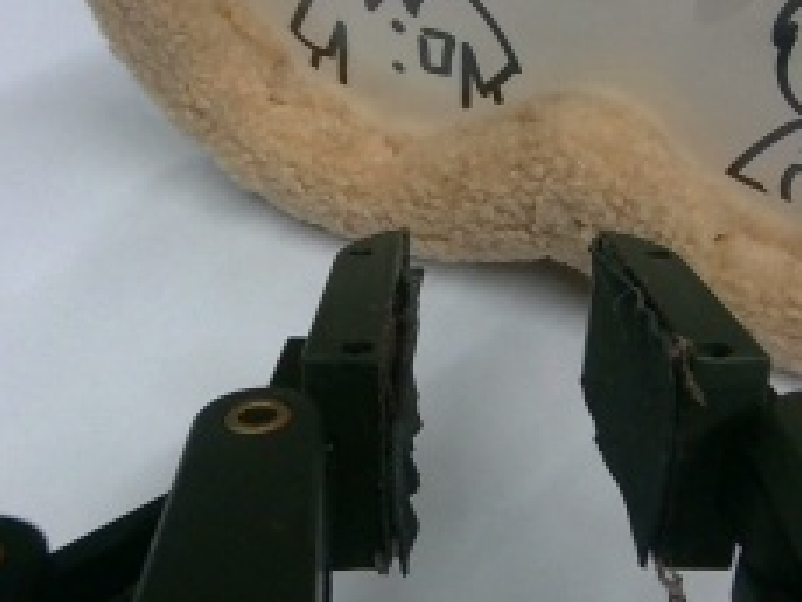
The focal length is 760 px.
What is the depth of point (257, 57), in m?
0.15
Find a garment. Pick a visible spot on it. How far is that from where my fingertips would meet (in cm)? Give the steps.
Where the fingertips would meet: at (495, 323), depth ≈ 11.4 cm
Garment: at (386, 19), depth ≈ 14.0 cm
Ahead = object depth - fingertip depth = 14.0 - 11.4 = 2.6 cm
Right of the fingertips ≈ -1.8 cm
Down from the fingertips ≈ -5.5 cm
Straight-line distance = sqrt(ahead^2 + right^2 + down^2) = sqrt(2.6^2 + (-1.8)^2 + (-5.5)^2) = 6.3 cm
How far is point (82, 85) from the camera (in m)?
0.21
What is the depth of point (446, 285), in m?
0.17
